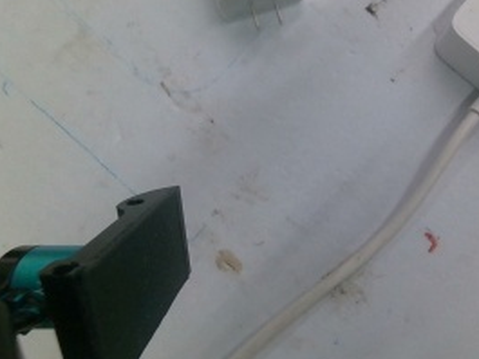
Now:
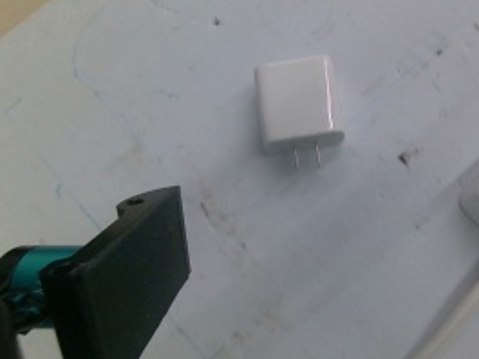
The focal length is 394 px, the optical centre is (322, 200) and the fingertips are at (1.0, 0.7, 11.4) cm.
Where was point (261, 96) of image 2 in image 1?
out of view
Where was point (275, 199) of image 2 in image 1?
[240, 68]
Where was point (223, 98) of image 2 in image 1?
out of view
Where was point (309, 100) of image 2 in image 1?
out of view
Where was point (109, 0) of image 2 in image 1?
out of view
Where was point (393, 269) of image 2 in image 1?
[371, 126]
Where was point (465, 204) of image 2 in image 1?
[441, 48]
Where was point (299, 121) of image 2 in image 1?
out of view
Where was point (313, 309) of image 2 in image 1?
[292, 177]
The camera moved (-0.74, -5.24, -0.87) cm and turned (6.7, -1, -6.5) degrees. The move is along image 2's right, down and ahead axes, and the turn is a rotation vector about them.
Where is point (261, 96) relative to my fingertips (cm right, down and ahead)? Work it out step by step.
Match in image 1: out of view, so can't triangulate
Depth by eye: about 22.5 cm
Right of the camera = (x - centre x) * depth / focal length = (261 - 322) * 22.5 / 394 = -3.5 cm
Down from the camera = (y - centre y) * depth / focal length = (96 - 200) * 22.5 / 394 = -5.9 cm
From the fingertips = (right, down, depth) - fingertips = (-3.5, -5.9, 22.5) - (1.0, 0.7, 11.4) = (-4.5, -6.6, 11.1) cm
Is that point where the fingertips would close? no
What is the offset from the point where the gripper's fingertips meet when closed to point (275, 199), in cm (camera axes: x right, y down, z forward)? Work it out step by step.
Match in image 1: (240, 68)
Lens distortion: small
Without the rotation = (240, 68) rotated by (-6.7, 1, 6.5) degrees = (262, 110)
Parallax in y = 110 - 199 = -89 px
Pixels from centre = 110 - 200 = -90 px
Depth = (focal length * move down - pixels from centre * move ahead) / parallax = (394 * (-5.24) - (-90) * (-0.87)) / (-89) = (-2064.56 - 78.3) / (-89) = -2142.86 / (-89) = 24.1 cm
Right of the camera = (x - centre x) * depth / focal length = (275 - 322) * 24.1 / 394 = -2.9 cm
Down from the camera = (y - centre y) * depth / focal length = (199 - 200) * 24.1 / 394 = -0.1 cm
From the fingertips = (right, down, depth) - fingertips = (-2.9, -0.1, 24.1) - (1.0, 0.7, 11.4) = (-3.9, -0.8, 12.7) cm
Is that point where the fingertips would close? no
